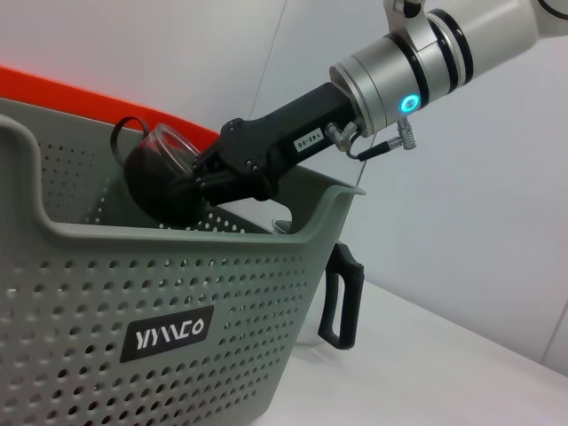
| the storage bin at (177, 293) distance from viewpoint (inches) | 10.7 |
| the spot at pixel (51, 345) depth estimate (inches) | 8.9 |
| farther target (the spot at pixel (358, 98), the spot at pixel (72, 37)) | spot at pixel (72, 37) |
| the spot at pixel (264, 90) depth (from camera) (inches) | 26.5 |
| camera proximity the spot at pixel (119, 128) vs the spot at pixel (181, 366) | spot at pixel (181, 366) |
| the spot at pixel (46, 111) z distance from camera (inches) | 17.6 |
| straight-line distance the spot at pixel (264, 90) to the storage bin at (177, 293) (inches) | 17.6 |
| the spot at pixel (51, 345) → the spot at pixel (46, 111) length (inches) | 10.9 |
